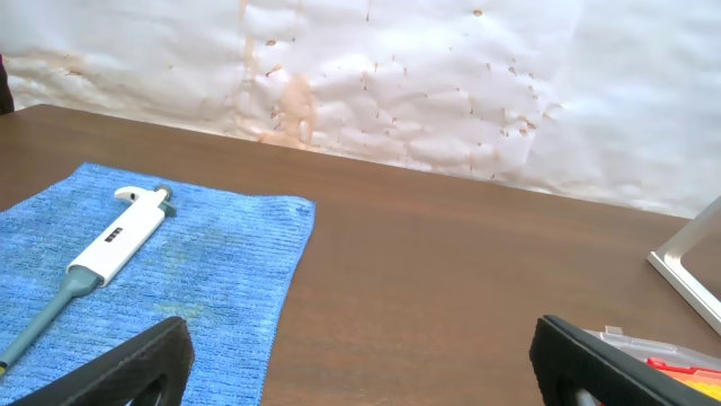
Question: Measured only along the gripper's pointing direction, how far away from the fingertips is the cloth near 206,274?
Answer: Looks like 18.6 cm.

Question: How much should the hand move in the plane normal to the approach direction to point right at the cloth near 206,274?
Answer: You'd move 14.5 cm left and 12.9 cm down.

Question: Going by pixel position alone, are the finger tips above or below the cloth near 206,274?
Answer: In the picture, the finger tips are below the cloth near 206,274.

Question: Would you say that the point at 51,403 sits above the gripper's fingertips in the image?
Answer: No.

